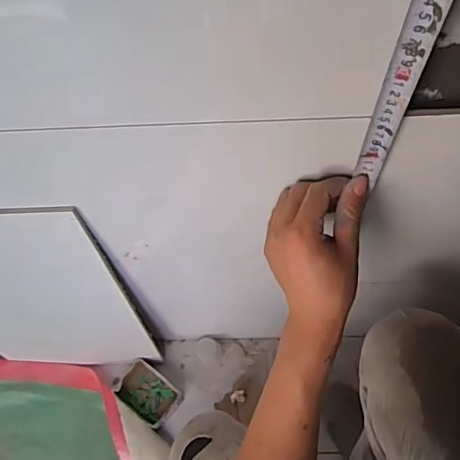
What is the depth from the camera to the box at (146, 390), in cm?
100.2
